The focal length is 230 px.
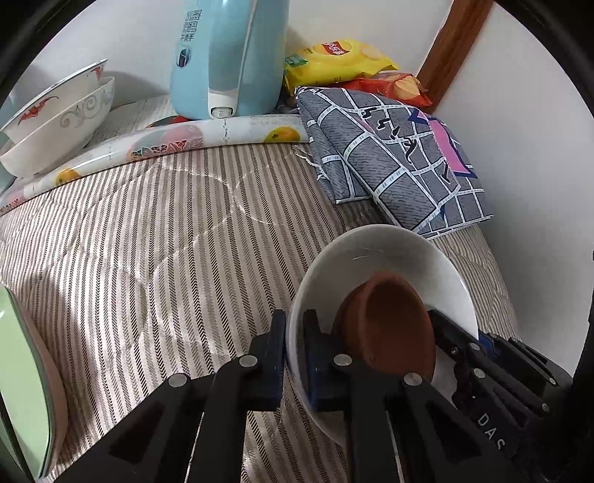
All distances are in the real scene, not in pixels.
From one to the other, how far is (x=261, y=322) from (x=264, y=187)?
117mm

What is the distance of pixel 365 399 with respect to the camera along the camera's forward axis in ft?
0.188

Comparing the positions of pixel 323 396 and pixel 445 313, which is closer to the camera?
pixel 323 396

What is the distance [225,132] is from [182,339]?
0.185 meters

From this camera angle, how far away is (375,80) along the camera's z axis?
0.236 metres

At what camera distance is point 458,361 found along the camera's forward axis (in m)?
0.098

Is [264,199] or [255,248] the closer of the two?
[255,248]

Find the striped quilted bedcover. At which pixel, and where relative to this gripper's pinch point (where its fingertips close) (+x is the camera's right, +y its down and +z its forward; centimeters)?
(149, 242), offset (-10.9, -4.7, 1.7)

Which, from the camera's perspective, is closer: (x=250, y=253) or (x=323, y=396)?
(x=323, y=396)

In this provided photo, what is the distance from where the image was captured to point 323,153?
0.194 metres

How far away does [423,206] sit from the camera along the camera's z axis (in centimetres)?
15.0

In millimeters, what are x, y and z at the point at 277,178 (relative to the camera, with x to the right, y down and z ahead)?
(-15, -75, 204)

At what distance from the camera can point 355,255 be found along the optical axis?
0.399 ft

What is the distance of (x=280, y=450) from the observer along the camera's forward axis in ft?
0.341

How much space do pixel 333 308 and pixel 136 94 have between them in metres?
0.418

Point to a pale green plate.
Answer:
[22, 390]

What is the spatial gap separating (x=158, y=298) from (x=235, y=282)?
0.055 metres

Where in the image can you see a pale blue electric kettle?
(227, 56)

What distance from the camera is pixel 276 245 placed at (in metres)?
0.171

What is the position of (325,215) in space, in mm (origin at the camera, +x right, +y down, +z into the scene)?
(28, -38, 196)
